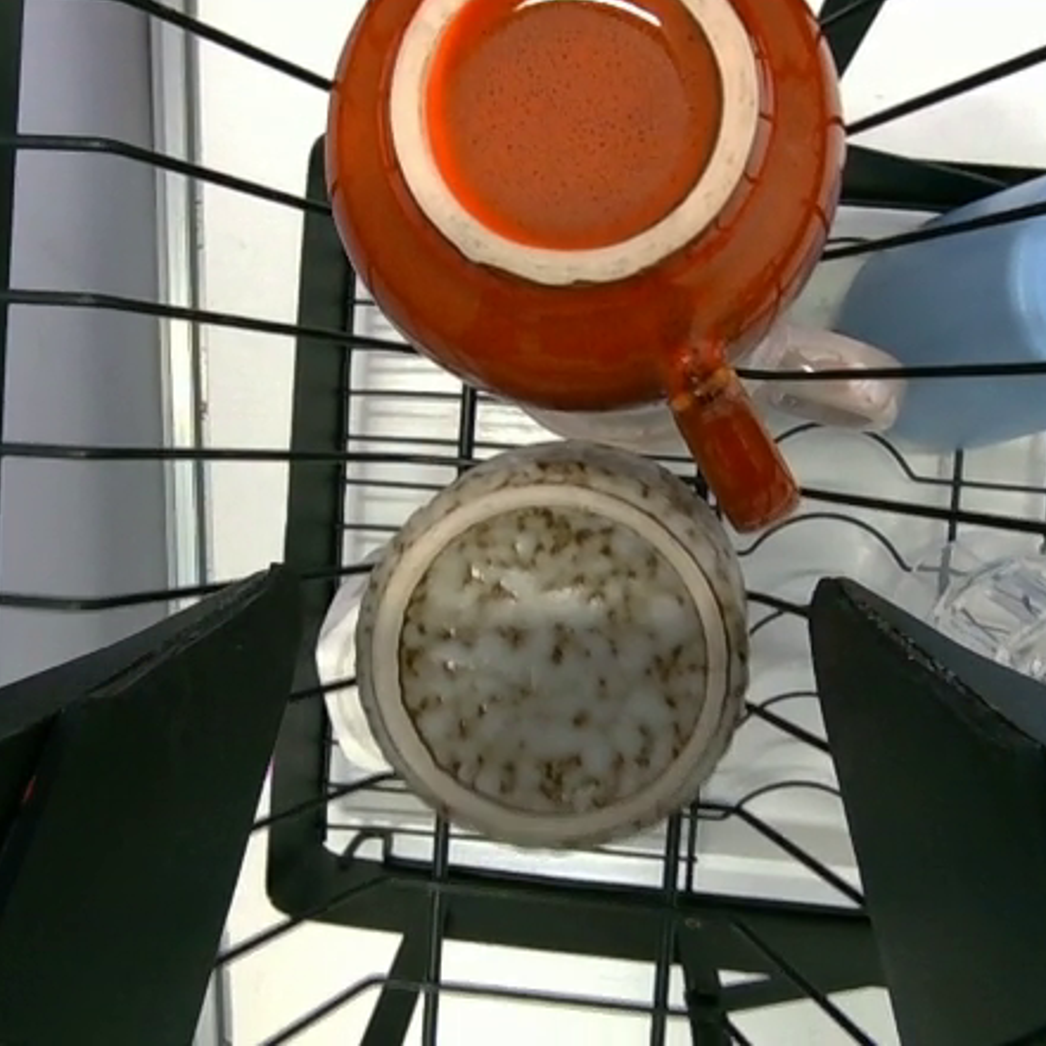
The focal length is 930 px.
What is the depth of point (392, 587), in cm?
15.1
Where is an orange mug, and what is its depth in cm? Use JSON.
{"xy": [582, 169], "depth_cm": 12.8}
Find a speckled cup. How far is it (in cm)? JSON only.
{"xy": [553, 679], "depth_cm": 15.2}
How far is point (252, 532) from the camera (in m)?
0.398
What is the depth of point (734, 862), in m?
0.383
